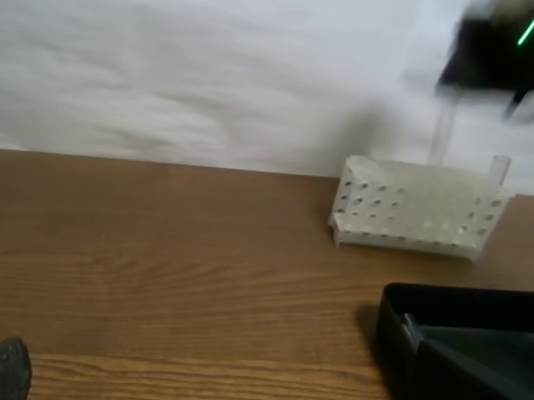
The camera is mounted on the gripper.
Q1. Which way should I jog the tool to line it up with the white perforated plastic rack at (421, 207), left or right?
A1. Right, I think.

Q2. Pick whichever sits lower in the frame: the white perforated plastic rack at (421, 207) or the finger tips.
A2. The finger tips are lower in the frame.

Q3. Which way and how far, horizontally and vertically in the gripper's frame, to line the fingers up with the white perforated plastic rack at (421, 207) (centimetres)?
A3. It's 23.3 cm right and 12.0 cm down.

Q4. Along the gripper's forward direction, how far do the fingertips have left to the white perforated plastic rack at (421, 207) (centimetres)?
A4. The white perforated plastic rack at (421, 207): 36.1 cm.

